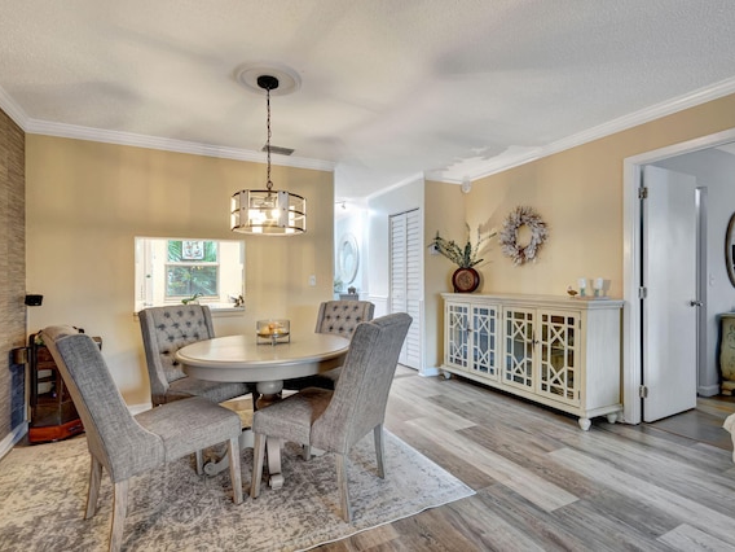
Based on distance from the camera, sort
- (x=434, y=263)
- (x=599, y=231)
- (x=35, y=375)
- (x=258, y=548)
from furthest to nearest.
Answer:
(x=434, y=263) > (x=599, y=231) > (x=35, y=375) > (x=258, y=548)

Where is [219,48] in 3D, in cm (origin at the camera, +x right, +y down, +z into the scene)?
(-81, -124, 215)

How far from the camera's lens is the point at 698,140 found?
268cm

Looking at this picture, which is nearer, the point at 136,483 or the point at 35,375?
the point at 136,483

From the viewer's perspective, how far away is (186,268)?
4036 millimetres

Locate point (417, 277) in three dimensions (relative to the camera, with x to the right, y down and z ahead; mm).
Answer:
(626, 25, 4838)

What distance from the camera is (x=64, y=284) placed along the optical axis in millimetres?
3253

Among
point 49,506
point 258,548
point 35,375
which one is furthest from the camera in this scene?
point 35,375

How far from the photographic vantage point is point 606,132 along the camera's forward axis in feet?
10.7

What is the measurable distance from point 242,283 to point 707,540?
366cm

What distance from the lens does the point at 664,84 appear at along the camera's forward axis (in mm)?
2544

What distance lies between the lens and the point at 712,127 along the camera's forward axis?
8.55 ft

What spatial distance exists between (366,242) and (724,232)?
427 cm

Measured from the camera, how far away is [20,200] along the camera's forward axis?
3.05 m

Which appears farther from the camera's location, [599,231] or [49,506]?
[599,231]

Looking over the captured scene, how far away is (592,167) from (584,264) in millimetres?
860

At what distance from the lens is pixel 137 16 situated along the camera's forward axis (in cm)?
190

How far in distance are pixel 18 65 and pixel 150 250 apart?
184 centimetres

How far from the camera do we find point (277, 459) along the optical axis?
7.23 ft

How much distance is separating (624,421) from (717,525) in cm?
138

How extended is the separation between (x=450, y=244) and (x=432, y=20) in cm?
304

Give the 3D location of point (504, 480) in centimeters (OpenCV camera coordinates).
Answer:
(80, 119, 225)

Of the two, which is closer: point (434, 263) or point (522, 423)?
point (522, 423)
